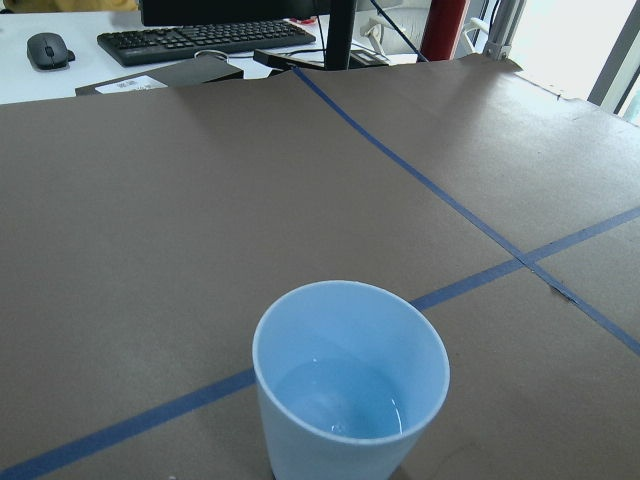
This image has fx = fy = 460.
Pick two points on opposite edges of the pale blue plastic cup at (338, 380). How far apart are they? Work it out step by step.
Actual size: about 7.4 cm
Edge pixels: (257, 380), (448, 380)
Apparent size = 448 - 257 = 191 px
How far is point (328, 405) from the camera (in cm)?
23.1
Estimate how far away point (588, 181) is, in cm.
49.9
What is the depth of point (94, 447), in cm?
22.1
